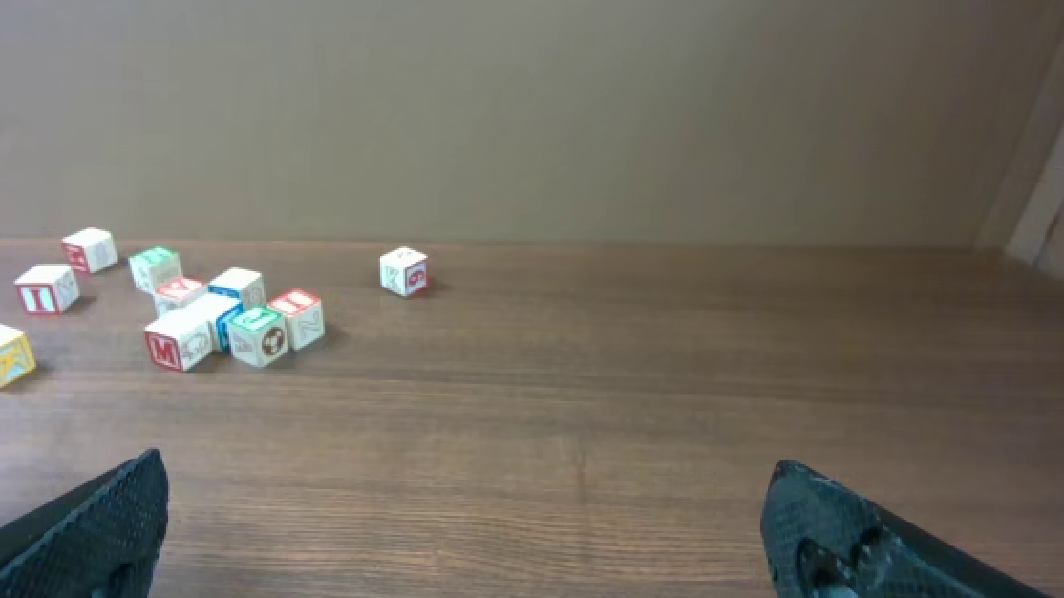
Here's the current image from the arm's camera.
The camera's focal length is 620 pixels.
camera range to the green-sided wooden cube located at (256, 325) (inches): 16.9
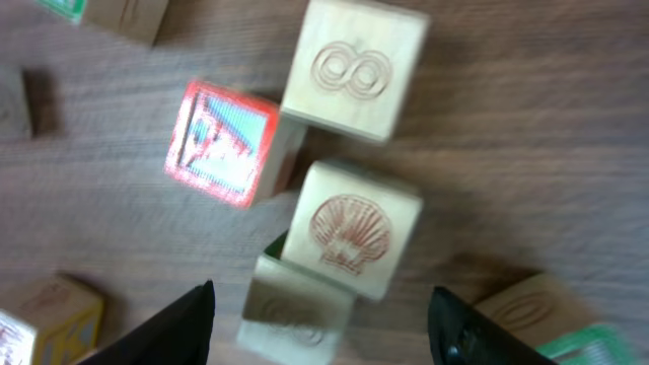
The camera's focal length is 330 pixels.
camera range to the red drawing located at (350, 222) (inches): 3.4
